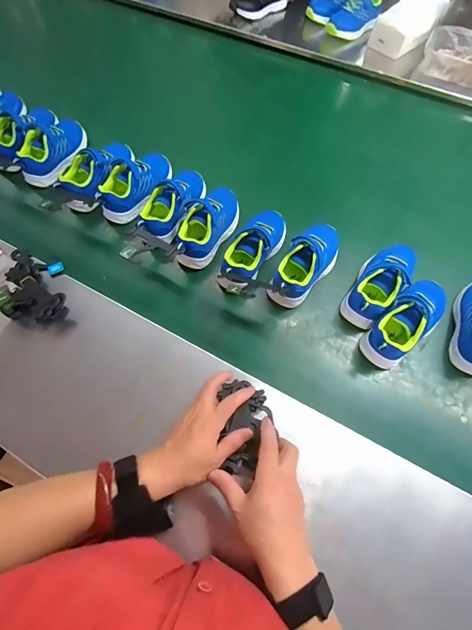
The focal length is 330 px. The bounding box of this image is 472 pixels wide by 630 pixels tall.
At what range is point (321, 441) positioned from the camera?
0.542 meters

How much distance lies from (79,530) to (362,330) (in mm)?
440

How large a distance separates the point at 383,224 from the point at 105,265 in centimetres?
50.9

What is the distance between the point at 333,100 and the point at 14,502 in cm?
95.1

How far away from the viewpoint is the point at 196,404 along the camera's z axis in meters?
0.404

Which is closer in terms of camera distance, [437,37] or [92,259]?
[92,259]

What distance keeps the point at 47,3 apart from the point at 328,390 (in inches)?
64.67

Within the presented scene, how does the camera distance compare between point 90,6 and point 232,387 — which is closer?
point 232,387

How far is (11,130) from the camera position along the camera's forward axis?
2.128 ft

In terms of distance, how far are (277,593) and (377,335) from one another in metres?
0.319

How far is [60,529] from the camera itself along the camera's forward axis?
304 mm

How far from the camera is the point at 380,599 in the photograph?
16.92 inches

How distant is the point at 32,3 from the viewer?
4.582 ft

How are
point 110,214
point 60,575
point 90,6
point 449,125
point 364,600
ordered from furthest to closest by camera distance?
1. point 90,6
2. point 449,125
3. point 110,214
4. point 364,600
5. point 60,575

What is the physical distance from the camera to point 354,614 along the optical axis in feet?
1.416

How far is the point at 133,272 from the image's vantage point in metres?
0.583

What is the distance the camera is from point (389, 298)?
0.495m

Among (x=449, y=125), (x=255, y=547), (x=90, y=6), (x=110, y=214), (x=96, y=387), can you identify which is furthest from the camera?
(x=90, y=6)

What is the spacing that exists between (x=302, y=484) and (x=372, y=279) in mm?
334

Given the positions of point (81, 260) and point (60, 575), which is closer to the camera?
point (60, 575)

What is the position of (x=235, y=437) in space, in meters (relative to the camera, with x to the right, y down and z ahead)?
(-0.001, 0.144, 0.392)

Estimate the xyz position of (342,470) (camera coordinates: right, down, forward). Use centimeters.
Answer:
(16.4, 24.0, 51.6)

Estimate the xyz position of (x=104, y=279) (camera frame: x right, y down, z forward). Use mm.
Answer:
(-225, -60, 569)
